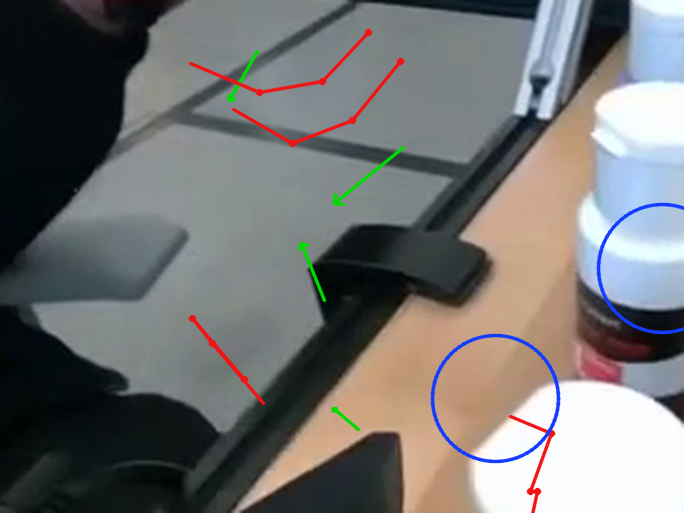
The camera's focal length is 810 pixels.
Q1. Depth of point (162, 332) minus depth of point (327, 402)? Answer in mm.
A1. 1446 mm

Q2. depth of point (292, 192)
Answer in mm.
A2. 2062 mm

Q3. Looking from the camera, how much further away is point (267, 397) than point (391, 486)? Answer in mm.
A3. 155 mm

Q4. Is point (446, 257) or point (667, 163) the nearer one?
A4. Point (667, 163)

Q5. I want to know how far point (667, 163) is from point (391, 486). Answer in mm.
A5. 87 mm

